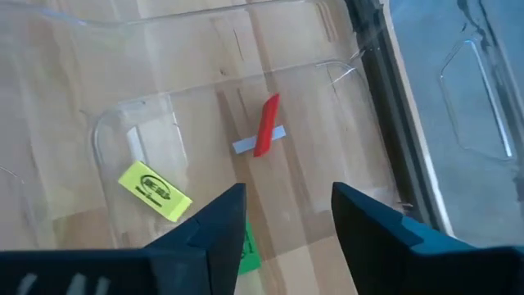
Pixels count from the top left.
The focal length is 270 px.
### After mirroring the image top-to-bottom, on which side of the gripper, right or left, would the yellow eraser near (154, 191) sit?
left

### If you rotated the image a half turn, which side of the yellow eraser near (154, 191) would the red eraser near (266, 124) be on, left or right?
left

